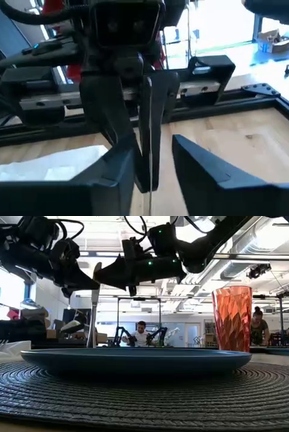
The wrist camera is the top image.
For the fingertips to meet the knife at pixel (150, 157), what sideways, vertical and forward/back shift is required in centimetres? Leave out the unit. Count left and down and forward as positive. -> 0.3, 1.3, 0.5
